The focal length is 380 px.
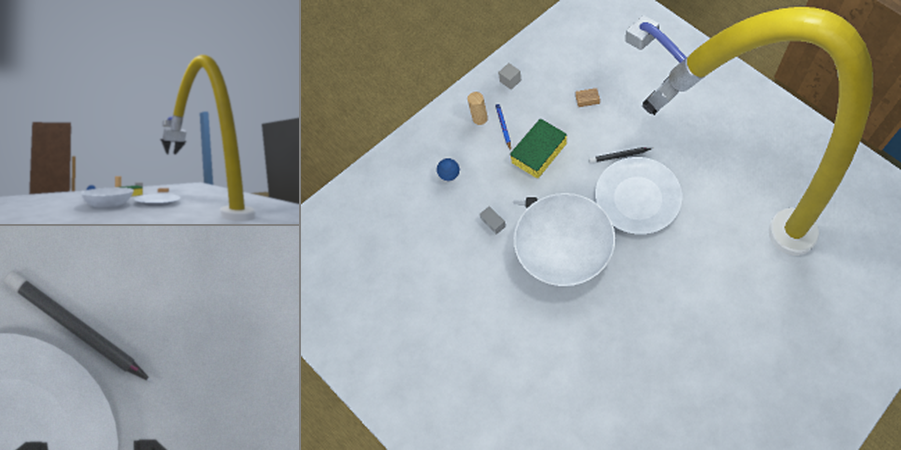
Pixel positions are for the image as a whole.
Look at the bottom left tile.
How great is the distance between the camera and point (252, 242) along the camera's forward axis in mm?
276

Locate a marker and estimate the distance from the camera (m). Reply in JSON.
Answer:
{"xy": [74, 325], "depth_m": 0.268}

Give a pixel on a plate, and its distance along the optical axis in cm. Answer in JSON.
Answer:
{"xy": [2, 413], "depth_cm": 28.0}

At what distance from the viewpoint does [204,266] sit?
10.90 inches

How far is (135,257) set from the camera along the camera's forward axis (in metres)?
0.275

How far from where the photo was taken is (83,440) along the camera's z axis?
27.8cm

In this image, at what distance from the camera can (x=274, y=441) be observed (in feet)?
0.948

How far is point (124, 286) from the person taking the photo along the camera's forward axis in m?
0.277

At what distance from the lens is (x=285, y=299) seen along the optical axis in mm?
280

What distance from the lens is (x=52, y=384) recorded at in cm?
27.4
